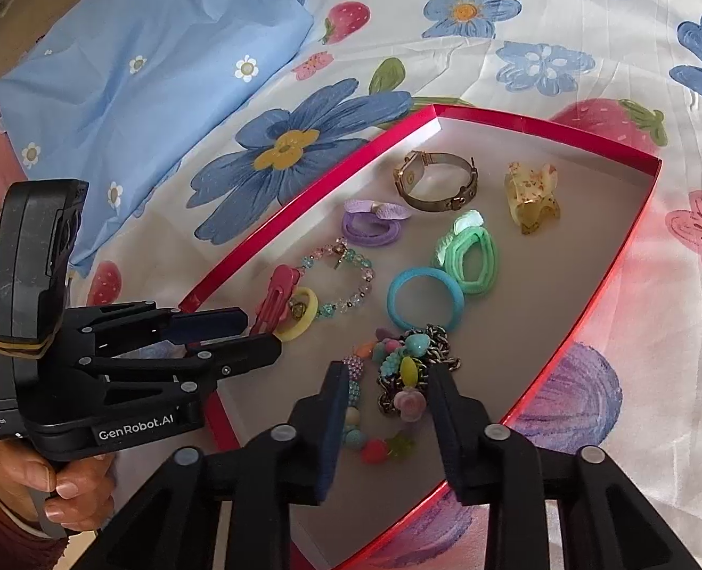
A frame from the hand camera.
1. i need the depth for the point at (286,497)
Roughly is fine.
7 centimeters
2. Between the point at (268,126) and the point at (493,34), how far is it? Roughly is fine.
32 centimeters
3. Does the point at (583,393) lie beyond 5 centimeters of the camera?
Yes
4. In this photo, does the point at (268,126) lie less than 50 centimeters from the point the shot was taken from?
Yes
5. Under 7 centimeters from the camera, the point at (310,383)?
No
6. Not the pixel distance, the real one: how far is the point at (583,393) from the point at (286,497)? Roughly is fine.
12 centimeters
